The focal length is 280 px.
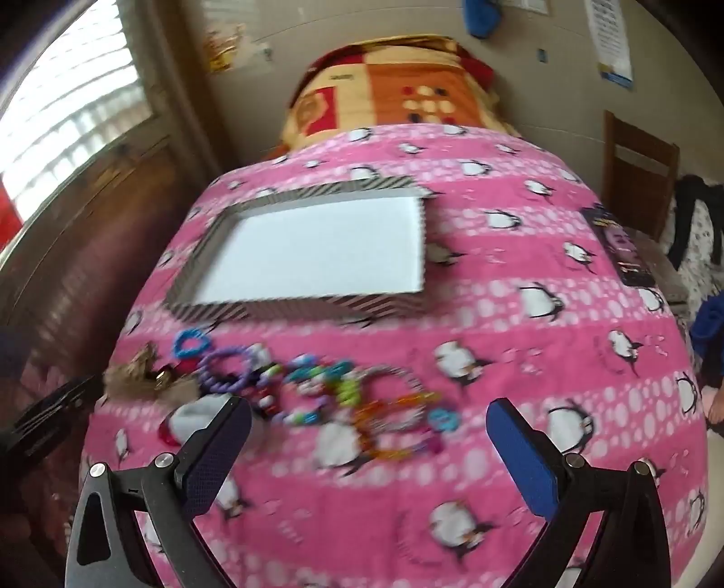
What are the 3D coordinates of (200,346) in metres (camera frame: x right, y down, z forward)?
(-0.184, 0.031, 0.275)

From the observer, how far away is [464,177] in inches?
13.30

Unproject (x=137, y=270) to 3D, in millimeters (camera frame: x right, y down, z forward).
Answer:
(-515, -109, 473)

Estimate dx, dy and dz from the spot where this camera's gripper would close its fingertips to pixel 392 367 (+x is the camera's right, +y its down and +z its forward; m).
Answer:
(0.022, 0.003, 0.098)

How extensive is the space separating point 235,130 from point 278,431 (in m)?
0.887

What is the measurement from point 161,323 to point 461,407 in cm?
38.4

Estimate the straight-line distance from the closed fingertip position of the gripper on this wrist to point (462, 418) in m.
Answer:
0.107

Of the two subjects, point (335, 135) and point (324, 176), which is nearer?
point (324, 176)

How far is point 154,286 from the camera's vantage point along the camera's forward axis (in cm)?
37.5

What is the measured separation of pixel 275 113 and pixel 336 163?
455mm

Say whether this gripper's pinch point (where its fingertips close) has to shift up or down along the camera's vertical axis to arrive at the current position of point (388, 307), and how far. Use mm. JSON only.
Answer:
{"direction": "up", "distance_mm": 46}

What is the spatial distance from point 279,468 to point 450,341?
177 millimetres

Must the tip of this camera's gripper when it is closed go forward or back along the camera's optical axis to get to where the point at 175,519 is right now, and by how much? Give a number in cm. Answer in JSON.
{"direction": "back", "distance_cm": 8.9}

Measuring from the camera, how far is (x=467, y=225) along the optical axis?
0.956 ft

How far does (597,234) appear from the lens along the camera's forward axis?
249mm

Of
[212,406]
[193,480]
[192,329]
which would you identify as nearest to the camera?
[193,480]

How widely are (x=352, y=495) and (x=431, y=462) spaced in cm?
6.2

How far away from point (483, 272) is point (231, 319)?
0.270 metres

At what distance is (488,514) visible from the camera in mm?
147

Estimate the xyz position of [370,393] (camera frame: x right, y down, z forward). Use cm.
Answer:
(0.5, 6.0, 22.0)

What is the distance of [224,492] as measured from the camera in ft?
0.592

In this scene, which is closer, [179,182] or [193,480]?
[193,480]

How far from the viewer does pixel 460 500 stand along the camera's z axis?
0.159 m

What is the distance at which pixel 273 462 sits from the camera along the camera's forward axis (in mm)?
197

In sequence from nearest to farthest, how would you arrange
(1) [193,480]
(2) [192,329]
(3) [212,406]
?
(1) [193,480] → (3) [212,406] → (2) [192,329]

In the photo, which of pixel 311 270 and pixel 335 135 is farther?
pixel 335 135

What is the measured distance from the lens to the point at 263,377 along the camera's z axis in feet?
0.784
